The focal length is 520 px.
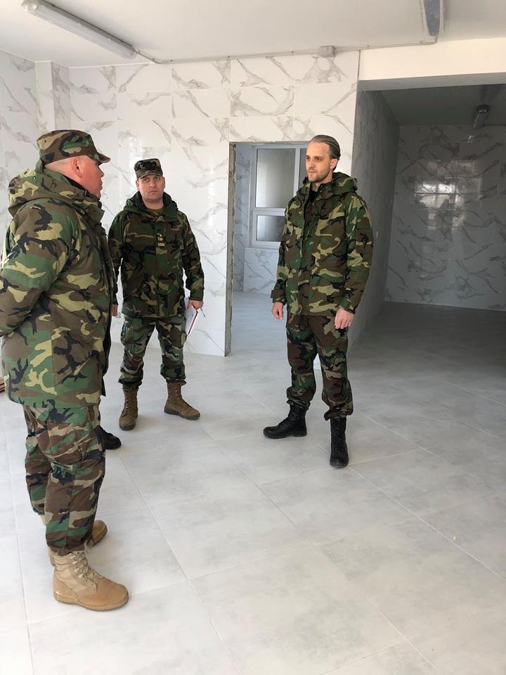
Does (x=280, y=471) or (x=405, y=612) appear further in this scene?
(x=280, y=471)

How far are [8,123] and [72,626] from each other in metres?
4.36

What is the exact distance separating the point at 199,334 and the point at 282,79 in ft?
7.67

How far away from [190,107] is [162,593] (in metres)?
4.05

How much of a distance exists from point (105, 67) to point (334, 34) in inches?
88.7

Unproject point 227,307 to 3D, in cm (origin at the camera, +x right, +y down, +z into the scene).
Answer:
(-24, -28, 494)

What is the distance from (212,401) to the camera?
12.3 feet

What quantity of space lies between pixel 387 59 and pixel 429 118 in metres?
3.62

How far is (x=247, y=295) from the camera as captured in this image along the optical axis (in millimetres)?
8500

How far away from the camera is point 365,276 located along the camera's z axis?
2.62 meters

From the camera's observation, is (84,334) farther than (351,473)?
No

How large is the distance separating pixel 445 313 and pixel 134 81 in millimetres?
5174

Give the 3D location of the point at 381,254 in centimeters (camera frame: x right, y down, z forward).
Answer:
(181, -116, 734)

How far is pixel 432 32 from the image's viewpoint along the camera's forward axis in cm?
358

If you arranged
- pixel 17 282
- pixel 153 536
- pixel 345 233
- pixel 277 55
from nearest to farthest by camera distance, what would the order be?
pixel 17 282 < pixel 153 536 < pixel 345 233 < pixel 277 55

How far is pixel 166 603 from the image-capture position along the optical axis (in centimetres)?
182

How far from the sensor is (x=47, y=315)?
5.32 ft

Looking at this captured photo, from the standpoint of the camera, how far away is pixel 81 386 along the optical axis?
168cm

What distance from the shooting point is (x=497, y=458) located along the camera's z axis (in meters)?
3.00

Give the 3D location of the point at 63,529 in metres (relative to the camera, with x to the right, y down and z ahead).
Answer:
(-0.64, 0.65, 1.77)

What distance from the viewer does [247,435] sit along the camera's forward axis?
10.5 feet

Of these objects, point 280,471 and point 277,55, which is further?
point 277,55

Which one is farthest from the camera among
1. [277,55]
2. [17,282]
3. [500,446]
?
[277,55]
